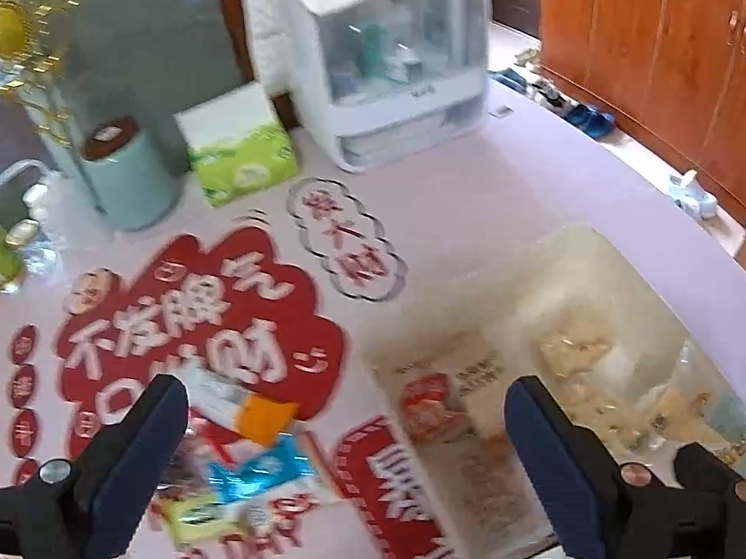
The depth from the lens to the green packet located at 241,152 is 551 millimetres.
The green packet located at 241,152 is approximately 130 millimetres in width.
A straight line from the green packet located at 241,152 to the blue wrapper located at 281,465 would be 390 millimetres long.
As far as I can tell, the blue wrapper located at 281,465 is 313 millimetres from the camera.
